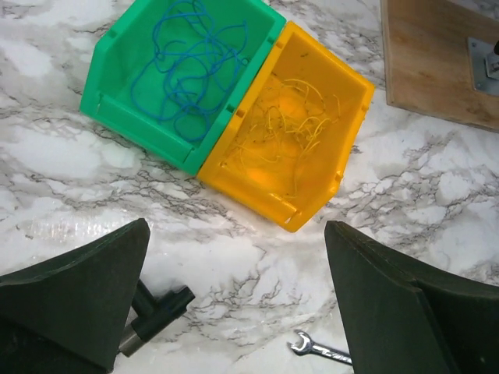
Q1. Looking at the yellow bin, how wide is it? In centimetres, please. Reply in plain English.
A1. Around 11.9 cm across.

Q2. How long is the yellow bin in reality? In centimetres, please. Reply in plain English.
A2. I'd put the yellow bin at 18.2 cm.

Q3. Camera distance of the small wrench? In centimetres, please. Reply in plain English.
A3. The small wrench sits about 33.4 cm away.

